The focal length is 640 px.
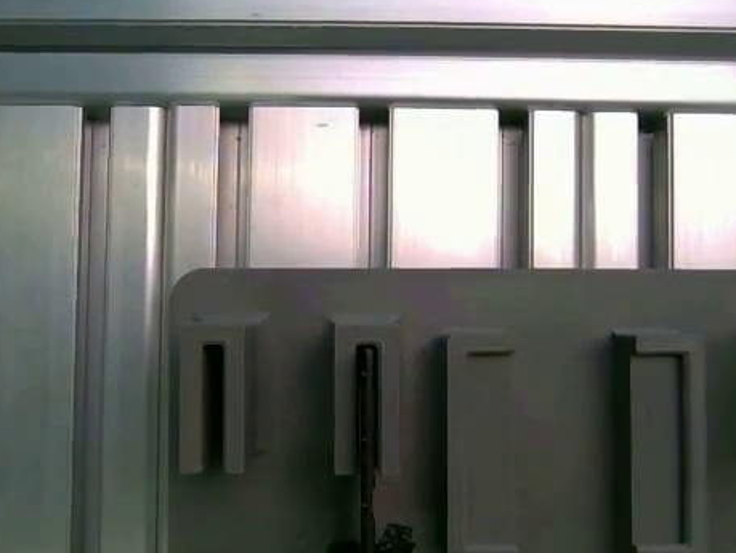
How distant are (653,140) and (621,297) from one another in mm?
48

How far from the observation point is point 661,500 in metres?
0.17

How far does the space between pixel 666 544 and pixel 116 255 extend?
164 millimetres

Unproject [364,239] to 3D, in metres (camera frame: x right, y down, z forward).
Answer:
(-0.001, -0.010, 0.180)

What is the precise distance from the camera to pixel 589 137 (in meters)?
0.18

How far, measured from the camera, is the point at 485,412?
6.43 inches

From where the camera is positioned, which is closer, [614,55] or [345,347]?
[345,347]

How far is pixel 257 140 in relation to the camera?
0.18 metres

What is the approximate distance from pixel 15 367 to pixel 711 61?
8.45 inches

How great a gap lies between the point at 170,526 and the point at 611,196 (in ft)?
0.50

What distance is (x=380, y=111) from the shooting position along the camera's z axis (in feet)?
0.60

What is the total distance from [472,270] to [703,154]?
0.07 metres

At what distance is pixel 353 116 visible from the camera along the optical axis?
18.0 centimetres

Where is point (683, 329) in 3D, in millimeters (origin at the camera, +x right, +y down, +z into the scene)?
(85, 14, 177)

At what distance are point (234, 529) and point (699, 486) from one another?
0.12m

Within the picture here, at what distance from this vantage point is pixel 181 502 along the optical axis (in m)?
0.17

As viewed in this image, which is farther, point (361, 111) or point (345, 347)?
point (361, 111)

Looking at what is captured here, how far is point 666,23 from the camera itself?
0.19 metres

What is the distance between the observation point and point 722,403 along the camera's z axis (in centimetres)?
17.7

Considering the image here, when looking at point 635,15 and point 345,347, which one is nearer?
point 345,347

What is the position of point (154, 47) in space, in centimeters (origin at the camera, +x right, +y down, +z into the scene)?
(-6.1, -6.6, 17.9)
